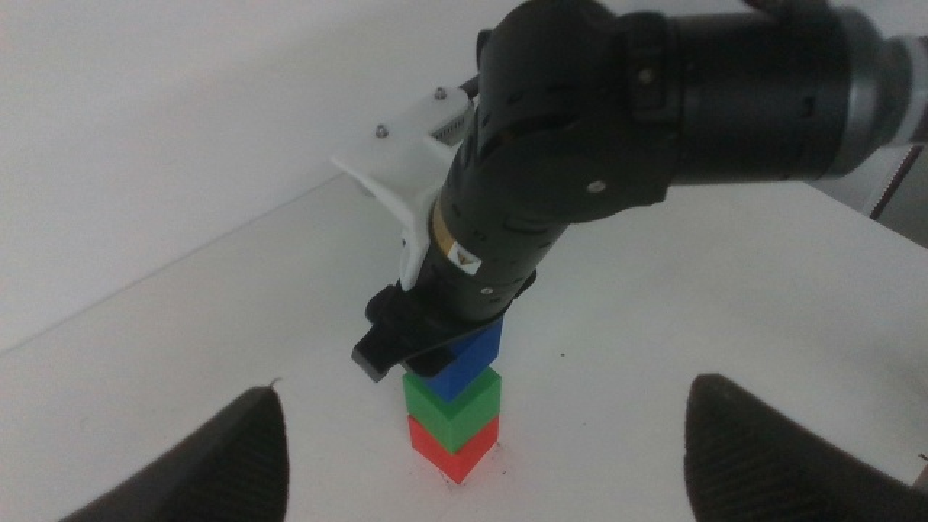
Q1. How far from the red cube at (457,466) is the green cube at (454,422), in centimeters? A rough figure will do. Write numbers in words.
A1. seven centimetres

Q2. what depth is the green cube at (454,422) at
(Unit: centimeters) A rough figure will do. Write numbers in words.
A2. forty-five centimetres

